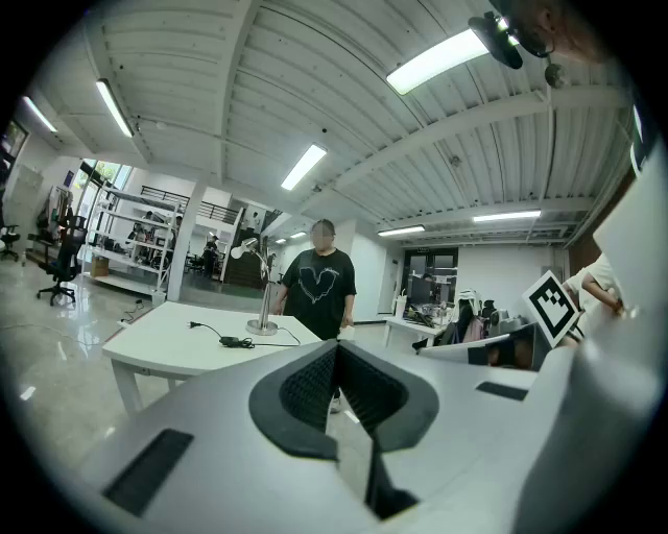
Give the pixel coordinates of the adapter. x=232, y=341
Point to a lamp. x=263, y=328
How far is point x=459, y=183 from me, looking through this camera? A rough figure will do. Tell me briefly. I'd say 1.9 m.
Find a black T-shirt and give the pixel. x=319, y=288
